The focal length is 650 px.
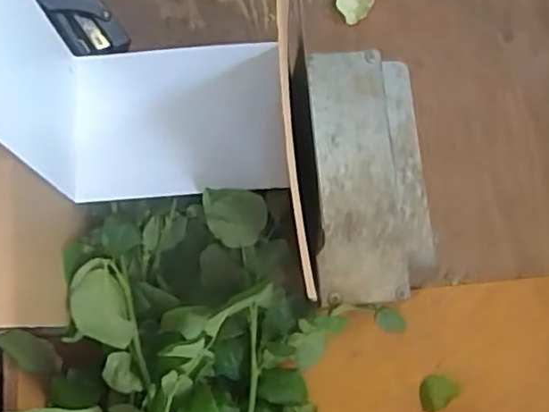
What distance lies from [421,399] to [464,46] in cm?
31.6

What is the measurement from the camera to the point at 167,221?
0.529 meters

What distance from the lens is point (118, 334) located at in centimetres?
45.7

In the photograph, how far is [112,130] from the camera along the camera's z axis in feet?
1.676

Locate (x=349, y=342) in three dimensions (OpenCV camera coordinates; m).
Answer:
(0.064, 0.114, 0.544)

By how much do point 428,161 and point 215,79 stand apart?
0.668 feet

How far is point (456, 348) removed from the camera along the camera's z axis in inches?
21.24

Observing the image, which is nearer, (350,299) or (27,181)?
(27,181)

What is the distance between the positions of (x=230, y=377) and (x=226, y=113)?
208 mm

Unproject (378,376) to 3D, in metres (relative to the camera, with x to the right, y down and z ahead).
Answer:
(0.088, 0.142, 0.540)

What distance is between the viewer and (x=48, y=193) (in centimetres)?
44.7

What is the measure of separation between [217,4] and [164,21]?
51 millimetres

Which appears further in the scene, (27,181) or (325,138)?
(325,138)

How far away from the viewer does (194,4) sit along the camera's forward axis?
0.599 metres

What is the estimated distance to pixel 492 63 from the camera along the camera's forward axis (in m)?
0.578

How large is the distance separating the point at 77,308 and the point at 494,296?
1.096 ft

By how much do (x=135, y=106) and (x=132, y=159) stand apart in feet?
0.140

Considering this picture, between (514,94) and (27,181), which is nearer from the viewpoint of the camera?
(27,181)

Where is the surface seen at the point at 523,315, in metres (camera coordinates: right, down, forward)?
(0.213, 0.093, 0.540)

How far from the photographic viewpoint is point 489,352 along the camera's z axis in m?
0.538

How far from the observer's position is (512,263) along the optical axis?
54.5 centimetres
